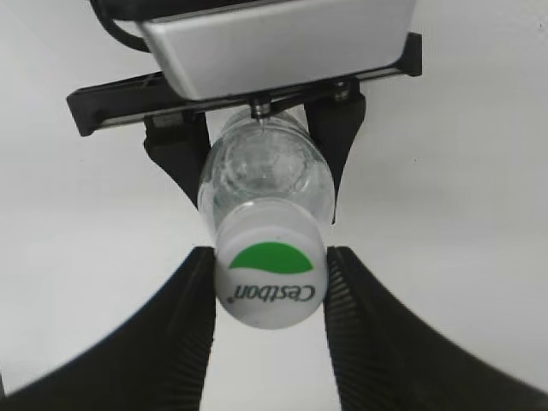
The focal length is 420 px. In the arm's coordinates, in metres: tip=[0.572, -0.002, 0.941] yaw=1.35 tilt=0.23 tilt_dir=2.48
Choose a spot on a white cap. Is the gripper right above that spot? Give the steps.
White cap: at (270, 279)
Spot straight below the gripper: (271, 278)
Gap right in the image ≈ -0.002 m
Gap up in the image ≈ 0.004 m
Image right, in the arm's axes = (cos(yaw), sin(yaw)) = (cos(1.35), sin(1.35)) = (0.219, 0.976)
Image up, in the arm's axes = (-sin(yaw), cos(yaw)) = (-0.976, 0.219)
Move = gap right × image right + gap up × image up = -0.002 × (0.219, 0.976) + 0.004 × (-0.976, 0.219) = (-0.004, -0.001) m
Target = tip + move = (0.572, -0.002) + (-0.004, -0.001) = (0.568, -0.003) m
Length of the move = √((-0.004)² + (-0.001)²) = 0.004 m
Lined up (within 0.02 m)? 0.004 < 0.02, so yes
